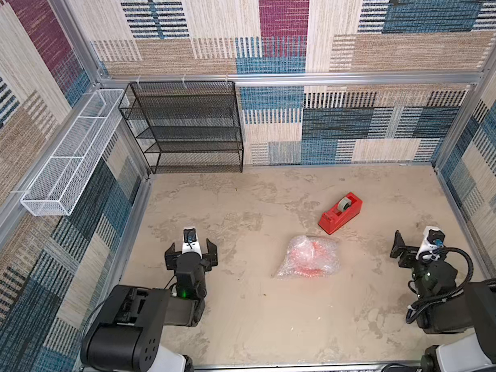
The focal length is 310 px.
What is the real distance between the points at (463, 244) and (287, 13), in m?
0.899
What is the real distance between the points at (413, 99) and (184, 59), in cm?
75.8
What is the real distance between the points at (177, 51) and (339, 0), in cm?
47.5
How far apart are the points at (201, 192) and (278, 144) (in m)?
0.346
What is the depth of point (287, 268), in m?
0.882
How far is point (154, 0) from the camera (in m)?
0.789
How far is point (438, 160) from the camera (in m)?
1.236
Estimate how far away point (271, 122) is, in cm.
111.5
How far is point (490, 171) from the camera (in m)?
0.965
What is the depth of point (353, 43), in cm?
89.0
